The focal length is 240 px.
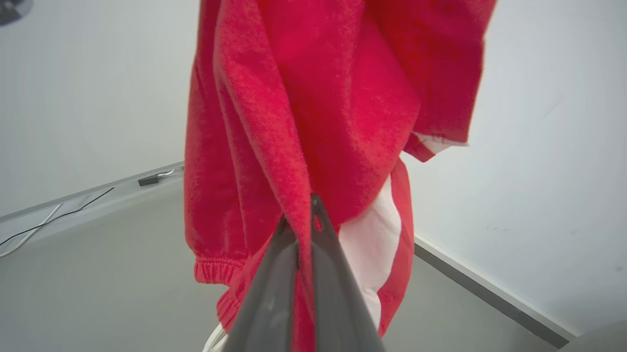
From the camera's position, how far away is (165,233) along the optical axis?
71.4cm

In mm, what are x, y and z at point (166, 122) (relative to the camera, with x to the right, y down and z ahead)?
(-425, -213, 677)

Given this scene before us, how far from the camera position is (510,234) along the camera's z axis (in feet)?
1.617

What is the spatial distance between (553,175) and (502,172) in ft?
0.260

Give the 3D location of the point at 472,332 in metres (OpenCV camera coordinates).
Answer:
(0.382, 0.328, 0.544)

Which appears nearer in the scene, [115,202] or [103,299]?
[103,299]

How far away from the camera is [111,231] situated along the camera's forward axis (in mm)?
676

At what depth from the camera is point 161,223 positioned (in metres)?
0.729

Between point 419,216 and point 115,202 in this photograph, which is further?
point 115,202

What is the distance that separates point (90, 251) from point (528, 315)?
110.5cm

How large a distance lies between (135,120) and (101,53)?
166 millimetres

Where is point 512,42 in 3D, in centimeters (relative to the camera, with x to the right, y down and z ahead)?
(34.5, -26.6, 38.6)

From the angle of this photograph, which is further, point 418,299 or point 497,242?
point 418,299

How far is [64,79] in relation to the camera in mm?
492

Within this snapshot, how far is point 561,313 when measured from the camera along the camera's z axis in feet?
1.530

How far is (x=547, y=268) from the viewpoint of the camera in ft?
1.514

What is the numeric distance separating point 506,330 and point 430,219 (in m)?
0.317

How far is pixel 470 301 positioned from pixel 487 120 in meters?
0.458

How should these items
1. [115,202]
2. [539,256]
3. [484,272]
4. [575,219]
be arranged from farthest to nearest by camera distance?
1. [115,202]
2. [484,272]
3. [539,256]
4. [575,219]

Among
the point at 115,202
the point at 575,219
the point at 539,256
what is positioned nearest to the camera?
the point at 575,219

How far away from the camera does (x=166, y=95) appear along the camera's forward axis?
25.43 inches

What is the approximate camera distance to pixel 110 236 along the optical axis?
0.661 m

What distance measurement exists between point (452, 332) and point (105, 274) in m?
0.869
